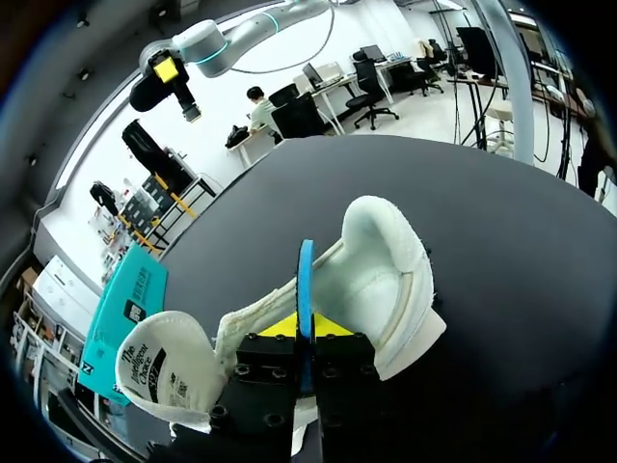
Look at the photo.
- Give me the depth of point (210,254).
- 45.0 centimeters.
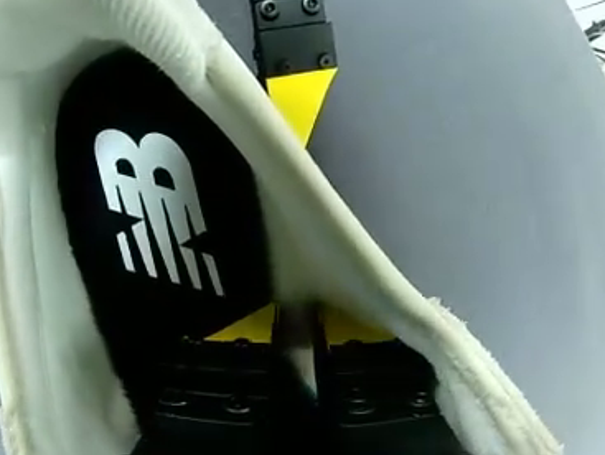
- Give me the depth of point (284,48).
- 8.2 centimeters.
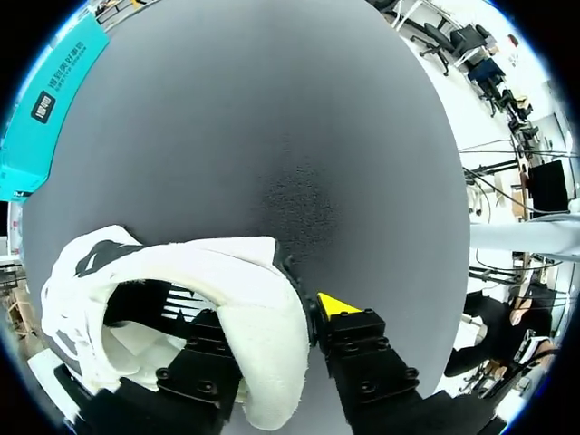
- Give me the depth of point (429,284).
- 17.6 centimeters.
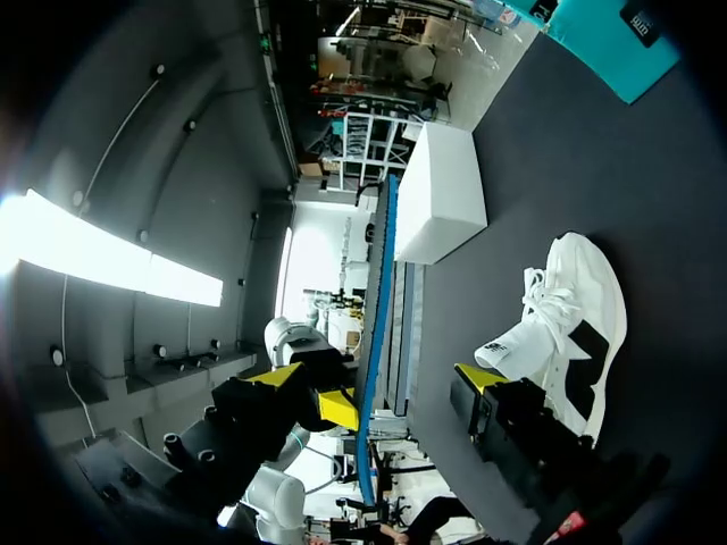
- Give me the depth of point (218,162).
- 282.3 centimeters.
